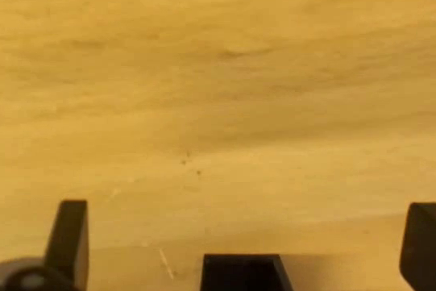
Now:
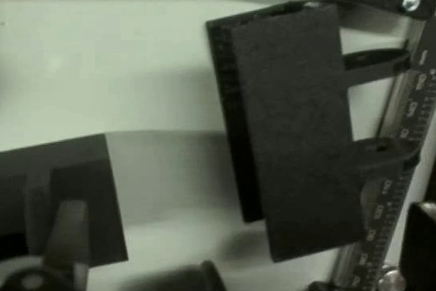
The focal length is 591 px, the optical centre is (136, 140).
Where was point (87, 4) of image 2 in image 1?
out of view
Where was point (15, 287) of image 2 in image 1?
on the gripper
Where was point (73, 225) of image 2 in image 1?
on the gripper
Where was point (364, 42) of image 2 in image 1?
out of view
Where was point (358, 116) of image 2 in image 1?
out of view
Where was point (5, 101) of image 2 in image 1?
out of view
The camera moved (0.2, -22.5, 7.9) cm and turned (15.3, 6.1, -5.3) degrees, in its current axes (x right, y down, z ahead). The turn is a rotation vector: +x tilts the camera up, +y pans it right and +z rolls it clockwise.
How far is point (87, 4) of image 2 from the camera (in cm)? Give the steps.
Same point in image 1: out of view, so can't triangulate
Estimated depth ≈ 19.1 cm
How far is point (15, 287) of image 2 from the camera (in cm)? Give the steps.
Same point in image 1: it moves with the camera, so can't triangulate
Estimated depth ≈ 11.2 cm
